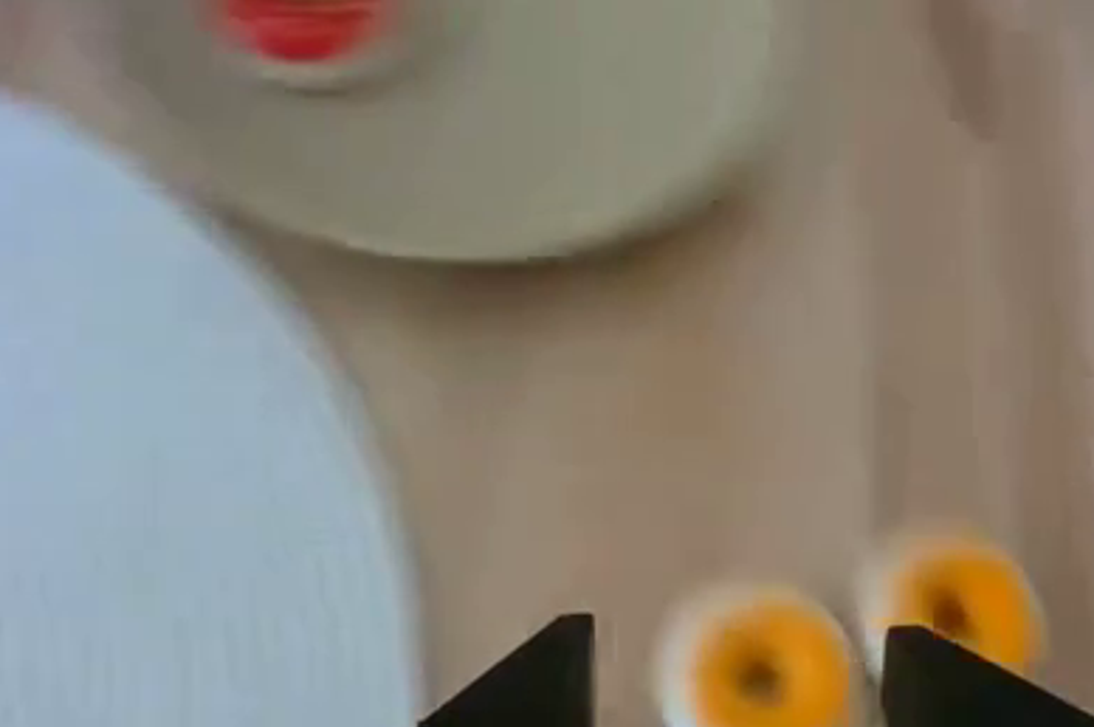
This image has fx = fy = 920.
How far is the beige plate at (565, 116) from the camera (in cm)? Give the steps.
Physical size ≈ 16.8 cm
Opposite edges: (173, 123), (762, 123)
Apparent size = 762 − 173 = 589 px
Depth = focal length × physical size ÷ apparent size = 920 × 16.8 ÷ 589 = 26.2 cm
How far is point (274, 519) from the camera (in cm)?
22.5
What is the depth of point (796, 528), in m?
0.250
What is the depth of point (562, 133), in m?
0.270
